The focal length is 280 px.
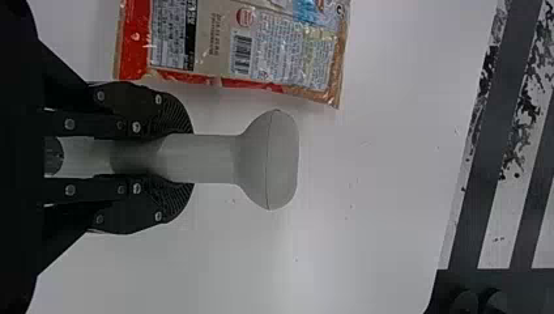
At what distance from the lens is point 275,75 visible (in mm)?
275

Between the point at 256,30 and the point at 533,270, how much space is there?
3020 millimetres

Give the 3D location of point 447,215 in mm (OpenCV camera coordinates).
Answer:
(280, 100, 475)

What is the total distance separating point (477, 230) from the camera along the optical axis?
185.2cm

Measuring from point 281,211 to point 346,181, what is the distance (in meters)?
0.099

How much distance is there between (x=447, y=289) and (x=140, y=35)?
2.169 m

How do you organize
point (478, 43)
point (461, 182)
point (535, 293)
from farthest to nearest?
point (535, 293), point (461, 182), point (478, 43)

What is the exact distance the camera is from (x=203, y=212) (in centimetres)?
29.9

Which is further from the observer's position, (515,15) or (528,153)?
(528,153)

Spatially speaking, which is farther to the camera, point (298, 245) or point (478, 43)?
point (478, 43)

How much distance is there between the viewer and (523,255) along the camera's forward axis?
7.039 feet

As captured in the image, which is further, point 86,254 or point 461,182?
point 461,182

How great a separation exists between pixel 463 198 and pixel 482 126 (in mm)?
461

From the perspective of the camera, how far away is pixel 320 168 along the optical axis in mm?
355

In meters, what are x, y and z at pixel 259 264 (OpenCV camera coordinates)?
(-0.026, 0.129, 0.335)

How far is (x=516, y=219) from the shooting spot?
2.045 m

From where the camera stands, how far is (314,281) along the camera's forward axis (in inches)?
14.67

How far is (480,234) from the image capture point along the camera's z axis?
6.128 feet

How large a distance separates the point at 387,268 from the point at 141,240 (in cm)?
34.5

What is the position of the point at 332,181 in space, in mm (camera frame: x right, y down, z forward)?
(66, 33, 365)

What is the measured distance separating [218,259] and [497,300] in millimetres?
2546

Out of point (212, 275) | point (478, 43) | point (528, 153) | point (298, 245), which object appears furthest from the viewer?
point (528, 153)

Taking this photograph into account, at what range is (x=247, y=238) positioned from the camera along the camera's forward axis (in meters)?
0.325
